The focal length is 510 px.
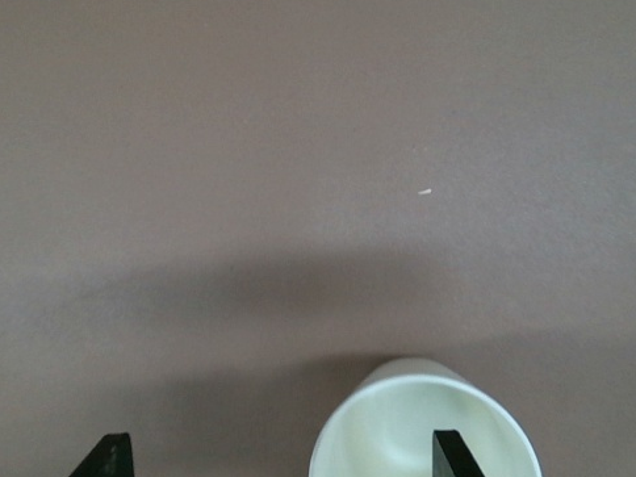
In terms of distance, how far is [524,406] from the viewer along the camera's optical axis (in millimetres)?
237

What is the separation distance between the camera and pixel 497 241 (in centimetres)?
24.1

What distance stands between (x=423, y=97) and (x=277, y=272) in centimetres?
11.2

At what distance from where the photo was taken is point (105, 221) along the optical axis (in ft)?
0.897

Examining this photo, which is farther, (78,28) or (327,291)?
(78,28)

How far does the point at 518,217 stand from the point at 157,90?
19.5cm

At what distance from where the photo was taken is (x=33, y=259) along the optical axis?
28.0cm

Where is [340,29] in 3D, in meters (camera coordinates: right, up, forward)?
(0.011, 0.104, 0.256)

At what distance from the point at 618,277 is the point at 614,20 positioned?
0.119 meters

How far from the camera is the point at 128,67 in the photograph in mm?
274

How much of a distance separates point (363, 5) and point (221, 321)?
0.174 m

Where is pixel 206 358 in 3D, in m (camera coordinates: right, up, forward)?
(-0.058, -0.062, 0.262)

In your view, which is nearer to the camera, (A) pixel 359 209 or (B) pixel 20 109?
(A) pixel 359 209

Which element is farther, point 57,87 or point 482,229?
point 57,87

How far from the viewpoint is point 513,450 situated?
0.595ft

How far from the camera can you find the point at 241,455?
0.844ft

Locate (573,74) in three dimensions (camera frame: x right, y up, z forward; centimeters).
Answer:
(11.9, 7.6, 23.8)

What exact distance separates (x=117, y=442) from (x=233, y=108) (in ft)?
0.579

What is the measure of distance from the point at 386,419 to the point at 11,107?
265 millimetres

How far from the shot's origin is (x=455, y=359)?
24.3 cm

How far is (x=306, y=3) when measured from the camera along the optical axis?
0.851ft
